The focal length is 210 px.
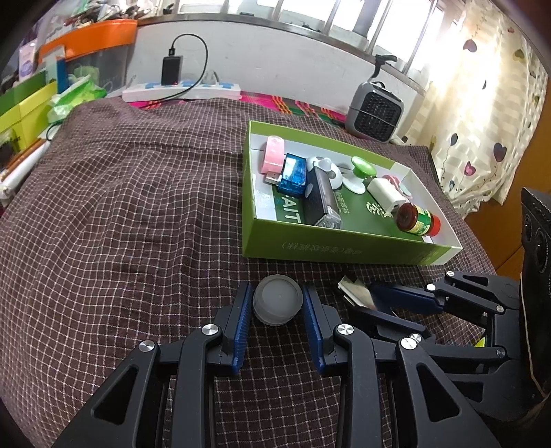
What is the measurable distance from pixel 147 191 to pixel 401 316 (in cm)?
23.2

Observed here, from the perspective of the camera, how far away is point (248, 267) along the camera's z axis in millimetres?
137

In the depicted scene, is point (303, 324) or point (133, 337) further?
point (303, 324)

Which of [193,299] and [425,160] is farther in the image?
[425,160]

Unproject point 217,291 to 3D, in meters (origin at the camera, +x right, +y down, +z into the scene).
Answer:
(-0.035, 0.034, 0.121)

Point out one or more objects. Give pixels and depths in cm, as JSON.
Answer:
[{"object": "brown checked cloth", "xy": [121, 224], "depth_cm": 12.5}, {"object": "shallow green cardboard box", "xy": [338, 246], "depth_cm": 13.3}, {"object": "green label", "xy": [420, 223], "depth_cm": 18.6}, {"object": "round grey plastic cap", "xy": [277, 303], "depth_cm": 11.1}, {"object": "blue translucent card reader", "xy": [293, 174], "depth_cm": 18.2}, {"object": "pink oval case", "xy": [274, 153], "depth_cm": 18.4}]

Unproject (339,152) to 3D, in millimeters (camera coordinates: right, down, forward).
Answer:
(78, -98, 234)

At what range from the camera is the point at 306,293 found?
0.107m

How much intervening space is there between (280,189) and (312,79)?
0.490 metres

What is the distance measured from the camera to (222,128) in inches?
9.11

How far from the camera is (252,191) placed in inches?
4.80

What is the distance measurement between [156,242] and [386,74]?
0.697 meters

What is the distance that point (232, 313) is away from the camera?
0.090 meters

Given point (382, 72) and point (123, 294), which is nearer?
point (123, 294)

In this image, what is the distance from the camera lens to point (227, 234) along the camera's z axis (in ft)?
0.487

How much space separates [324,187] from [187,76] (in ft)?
1.803

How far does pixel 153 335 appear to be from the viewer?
92mm

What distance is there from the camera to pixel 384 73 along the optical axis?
1.397 ft
